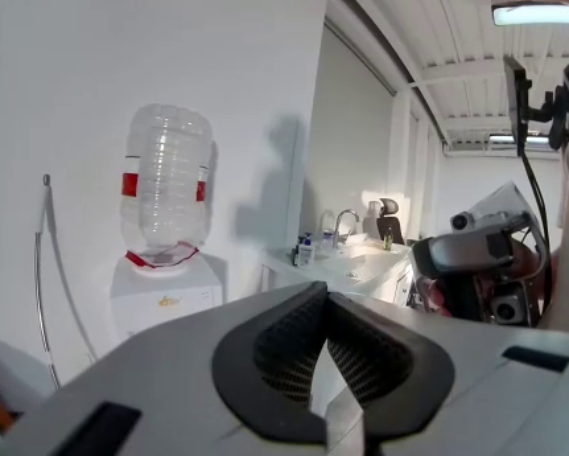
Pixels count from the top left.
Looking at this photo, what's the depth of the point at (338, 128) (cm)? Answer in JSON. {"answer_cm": 142.7}
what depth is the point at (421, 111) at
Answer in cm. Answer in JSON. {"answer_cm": 226.5}
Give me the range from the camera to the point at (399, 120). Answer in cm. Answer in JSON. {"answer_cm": 197.7}
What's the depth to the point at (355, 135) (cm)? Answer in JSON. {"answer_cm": 159.0}
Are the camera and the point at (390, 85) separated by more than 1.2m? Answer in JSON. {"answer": true}
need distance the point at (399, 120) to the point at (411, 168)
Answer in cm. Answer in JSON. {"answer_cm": 87.3}
